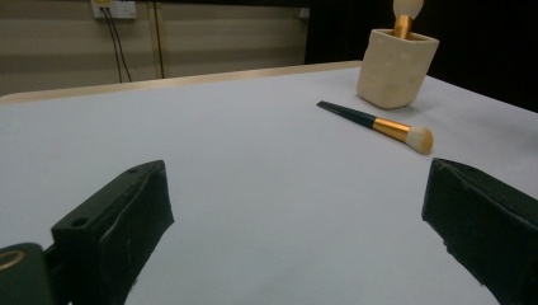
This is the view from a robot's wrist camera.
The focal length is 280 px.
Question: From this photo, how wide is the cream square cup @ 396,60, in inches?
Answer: About 3.9 inches.

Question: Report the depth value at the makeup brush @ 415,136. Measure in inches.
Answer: About 13.4 inches.

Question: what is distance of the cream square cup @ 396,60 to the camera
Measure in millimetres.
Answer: About 397 millimetres.

